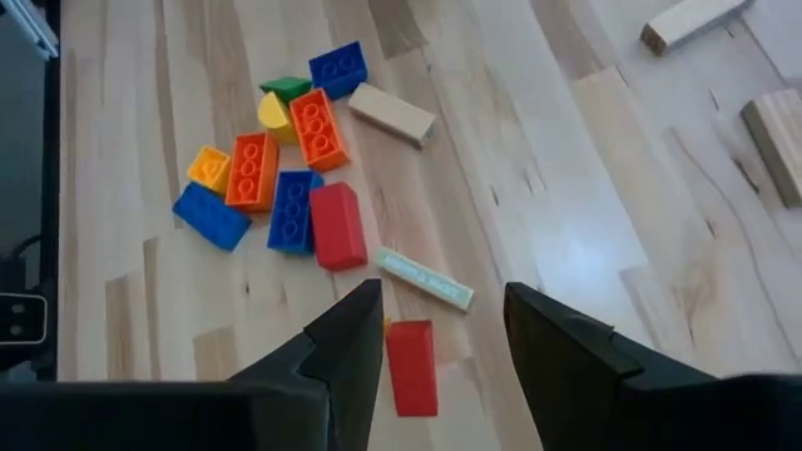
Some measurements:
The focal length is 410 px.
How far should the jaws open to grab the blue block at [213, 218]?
0.033 m
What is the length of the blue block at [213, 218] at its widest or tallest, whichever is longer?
0.065 m
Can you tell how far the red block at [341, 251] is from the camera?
0.293 m
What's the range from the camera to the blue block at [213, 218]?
0.336 m
